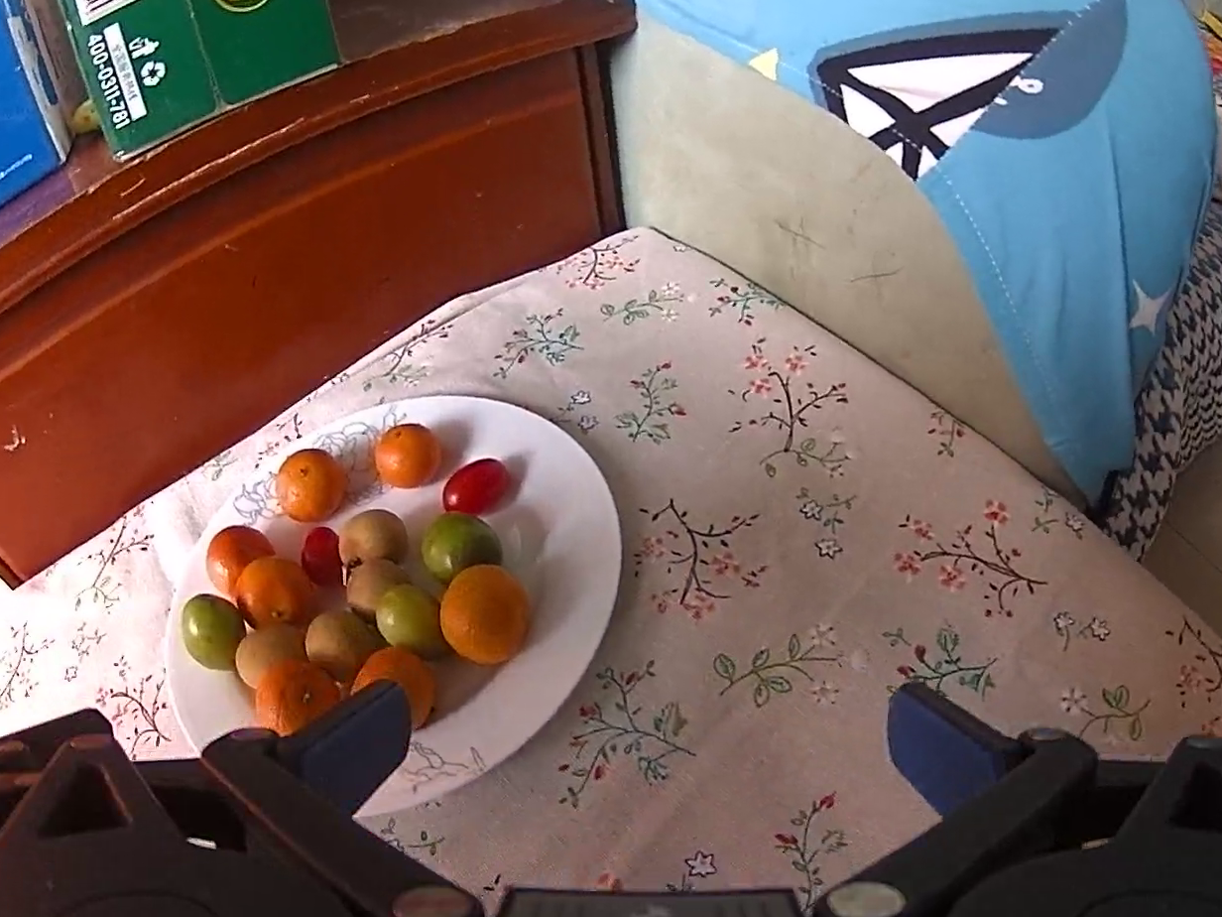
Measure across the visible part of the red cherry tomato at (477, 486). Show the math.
Real span: about 2.7 cm
Endpoints: (444, 486), (509, 486)
Span in pixels = 509 - 444 = 65 px
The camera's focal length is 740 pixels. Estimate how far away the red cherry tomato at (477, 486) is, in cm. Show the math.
Depth = focal length * real span / span in pixels = 740 * 2.7 / 65 = 30.7 cm
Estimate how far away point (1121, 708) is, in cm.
21.8
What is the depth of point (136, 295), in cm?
28.8
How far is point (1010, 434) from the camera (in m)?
0.28
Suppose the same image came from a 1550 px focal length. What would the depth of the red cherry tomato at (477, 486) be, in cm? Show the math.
Depth = focal length * real span / span in pixels = 1550 * 2.7 / 65 = 64.4 cm
